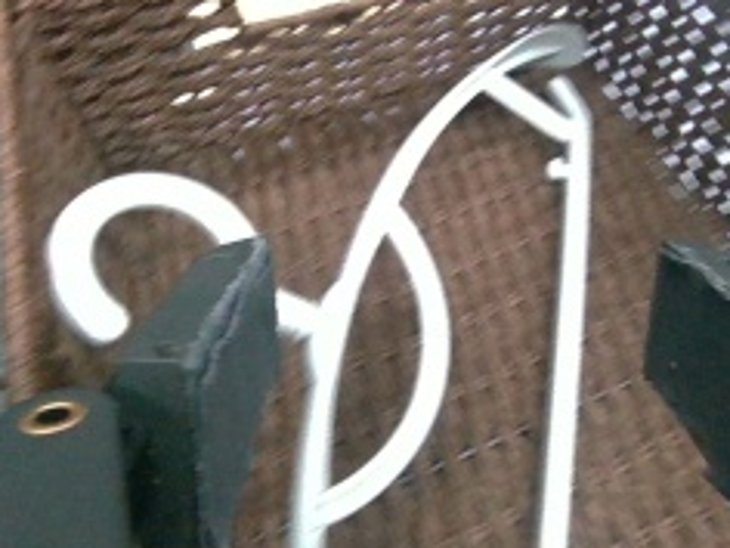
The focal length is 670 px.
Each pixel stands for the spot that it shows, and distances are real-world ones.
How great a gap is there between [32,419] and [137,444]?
10 millimetres

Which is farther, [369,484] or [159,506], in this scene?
[369,484]

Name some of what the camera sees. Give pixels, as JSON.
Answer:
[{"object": "hanger", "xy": [431, 308]}]

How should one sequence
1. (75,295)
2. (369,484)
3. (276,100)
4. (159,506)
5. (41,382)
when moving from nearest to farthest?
(159,506) → (41,382) → (75,295) → (369,484) → (276,100)

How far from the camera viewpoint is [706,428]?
8.7cm

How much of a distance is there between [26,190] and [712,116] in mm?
270

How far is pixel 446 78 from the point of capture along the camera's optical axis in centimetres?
36.7

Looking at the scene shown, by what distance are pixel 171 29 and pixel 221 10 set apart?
22 millimetres

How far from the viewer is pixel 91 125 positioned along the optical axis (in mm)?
307

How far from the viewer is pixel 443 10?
32.8cm

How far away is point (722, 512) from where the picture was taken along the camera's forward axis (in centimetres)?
25.6

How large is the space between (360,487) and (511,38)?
0.810ft

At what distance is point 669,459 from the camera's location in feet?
0.875

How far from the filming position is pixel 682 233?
1.021ft

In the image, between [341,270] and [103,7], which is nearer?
[103,7]

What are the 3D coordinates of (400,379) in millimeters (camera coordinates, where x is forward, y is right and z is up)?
(294, 16, -46)

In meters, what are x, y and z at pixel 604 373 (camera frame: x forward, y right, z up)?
(0.285, 0.103, -0.042)

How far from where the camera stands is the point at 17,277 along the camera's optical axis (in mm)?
178
